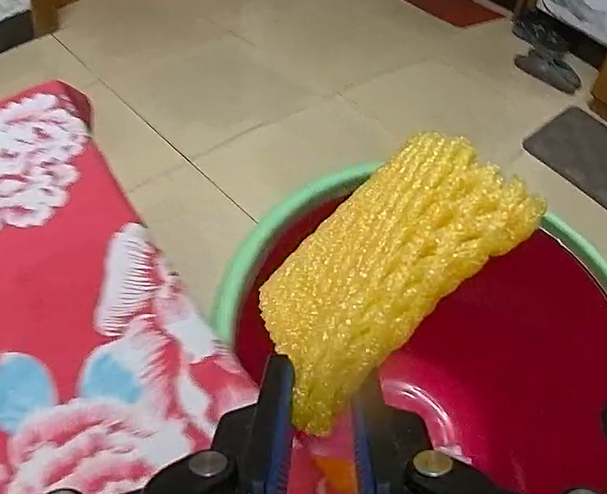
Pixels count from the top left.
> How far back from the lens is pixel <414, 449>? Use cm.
8.1
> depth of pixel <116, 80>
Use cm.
131.6
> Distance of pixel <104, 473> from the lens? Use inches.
6.3
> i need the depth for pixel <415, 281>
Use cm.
11.9
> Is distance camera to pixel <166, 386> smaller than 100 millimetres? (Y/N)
N
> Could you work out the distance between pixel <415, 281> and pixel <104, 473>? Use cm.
13.5
